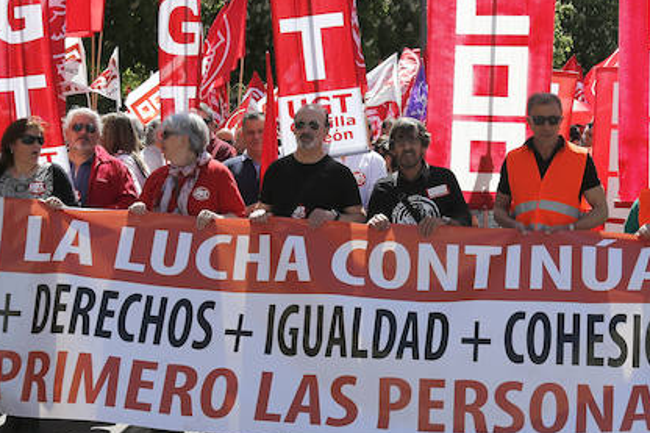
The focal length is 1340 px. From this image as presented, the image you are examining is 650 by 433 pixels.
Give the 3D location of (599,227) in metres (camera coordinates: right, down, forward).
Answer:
(1.51, 0.06, 7.30)

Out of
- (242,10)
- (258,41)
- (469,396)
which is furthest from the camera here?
(258,41)

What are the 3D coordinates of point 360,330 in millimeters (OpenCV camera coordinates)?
(187, 599, 7079)

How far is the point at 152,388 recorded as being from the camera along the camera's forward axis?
719 centimetres

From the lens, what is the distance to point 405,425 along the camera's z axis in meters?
6.91

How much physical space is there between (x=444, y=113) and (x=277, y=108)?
1.95 meters

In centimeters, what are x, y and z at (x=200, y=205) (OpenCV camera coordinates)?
(-70, -6, 771)

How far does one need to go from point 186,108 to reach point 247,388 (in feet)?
21.2

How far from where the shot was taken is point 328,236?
7.24m

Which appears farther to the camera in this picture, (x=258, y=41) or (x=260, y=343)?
(x=258, y=41)

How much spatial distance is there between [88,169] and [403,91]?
1174 cm

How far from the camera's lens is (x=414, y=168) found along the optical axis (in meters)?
7.37

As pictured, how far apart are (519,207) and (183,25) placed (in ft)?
20.1

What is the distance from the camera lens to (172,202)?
778 centimetres

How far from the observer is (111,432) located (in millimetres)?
7772

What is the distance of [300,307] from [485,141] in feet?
7.27

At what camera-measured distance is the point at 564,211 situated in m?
7.24

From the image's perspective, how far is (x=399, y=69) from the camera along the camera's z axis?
19601mm

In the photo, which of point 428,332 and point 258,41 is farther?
point 258,41

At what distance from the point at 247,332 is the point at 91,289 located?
93 cm

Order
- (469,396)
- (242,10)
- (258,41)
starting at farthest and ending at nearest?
1. (258,41)
2. (242,10)
3. (469,396)

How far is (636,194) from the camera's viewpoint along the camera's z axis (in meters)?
8.23

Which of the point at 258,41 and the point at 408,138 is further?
the point at 258,41
